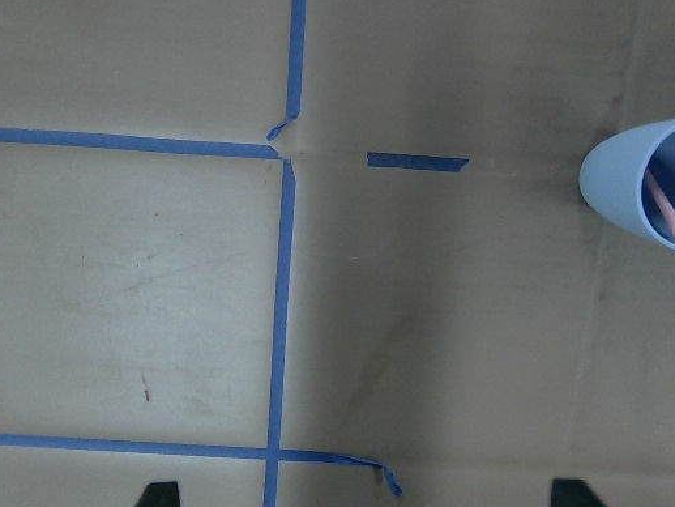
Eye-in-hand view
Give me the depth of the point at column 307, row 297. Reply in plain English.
Relative to the camera, the point at column 307, row 297 sits at a depth of 460 millimeters.
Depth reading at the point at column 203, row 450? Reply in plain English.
From the viewpoint of this photo, the point at column 203, row 450 is 480 millimeters away.
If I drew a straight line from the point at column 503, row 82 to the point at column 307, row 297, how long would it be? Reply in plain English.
The straight-line distance between the point at column 503, row 82 and the point at column 307, row 297 is 211 millimeters.
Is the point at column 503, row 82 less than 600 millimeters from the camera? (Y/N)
Y
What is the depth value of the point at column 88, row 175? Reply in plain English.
From the viewpoint of this photo, the point at column 88, row 175 is 438 millimeters away.
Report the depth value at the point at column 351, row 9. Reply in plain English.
The point at column 351, row 9 is at a depth of 424 millimeters.
